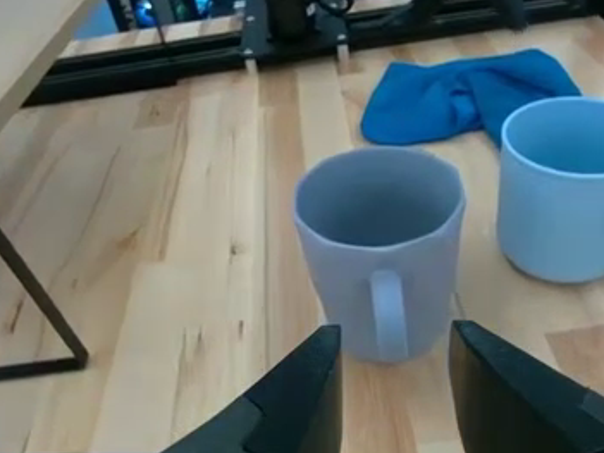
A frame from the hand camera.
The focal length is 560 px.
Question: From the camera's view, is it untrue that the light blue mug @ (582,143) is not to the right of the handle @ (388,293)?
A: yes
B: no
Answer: A

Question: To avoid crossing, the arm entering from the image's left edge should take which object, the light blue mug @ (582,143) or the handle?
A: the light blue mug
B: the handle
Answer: B

